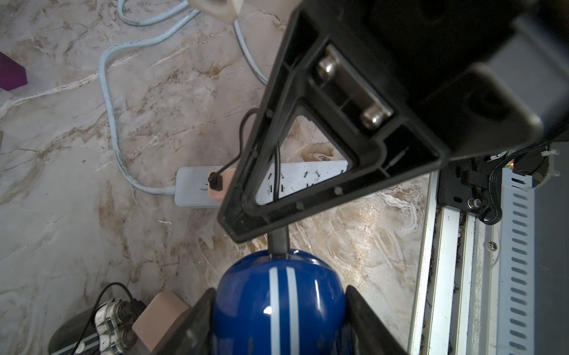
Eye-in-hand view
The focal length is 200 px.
Query: is the electric shaver seen at (279, 301) behind pixel (254, 72) depth-wise
Result: no
Query: Estimate the distance from the camera to pixel (333, 231). I need it in millimetres. Roughly is fine.
Result: roughly 243 mm
Query: Is pixel (132, 269) nearer to the camera than pixel (340, 329), or the other way round?
Result: pixel (340, 329)
